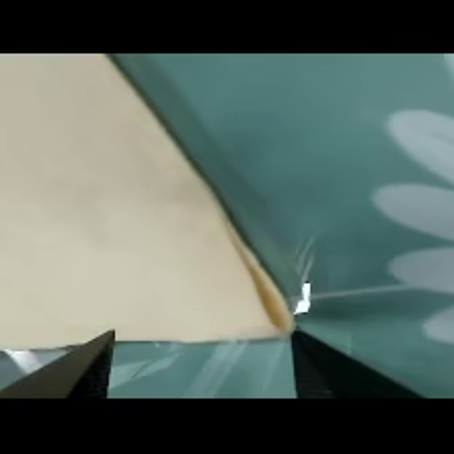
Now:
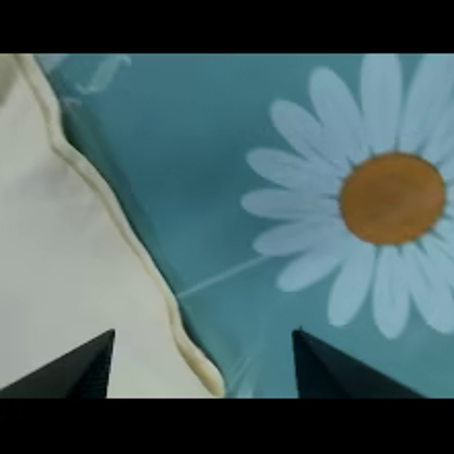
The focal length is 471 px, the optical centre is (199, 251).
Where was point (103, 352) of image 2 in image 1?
on the gripper
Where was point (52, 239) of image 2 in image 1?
[46, 197]
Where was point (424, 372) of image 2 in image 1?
out of view
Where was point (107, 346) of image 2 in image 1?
on the gripper
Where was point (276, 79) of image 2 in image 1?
out of view
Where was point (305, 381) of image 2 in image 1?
on the gripper
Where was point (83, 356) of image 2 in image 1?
on the gripper
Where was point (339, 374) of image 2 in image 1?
on the gripper
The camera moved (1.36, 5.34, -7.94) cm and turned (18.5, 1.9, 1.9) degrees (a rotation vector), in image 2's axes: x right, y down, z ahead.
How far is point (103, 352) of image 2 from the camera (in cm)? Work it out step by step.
In image 1: it moves with the camera, so can't triangulate
Depth ≈ 17.6 cm
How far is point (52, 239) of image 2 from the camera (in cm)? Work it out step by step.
In image 1: (46, 197)
Lens distortion: small
Corrected for the turn = (46, 197) rotated by (-18.5, -1.9, -1.9) degrees = (26, 357)
Parallax in y = 357 - 239 = 118 px
Pixels from centre = 357 - 251 = 106 px
Depth = (focal length * move down - pixels from centre * move ahead) / parallax = (471 * 5.34 - 106 * (-7.94)) / 118 = (2515.14 - (-841.64)) / 118 = 3356.78 / 118 = 28.4 cm
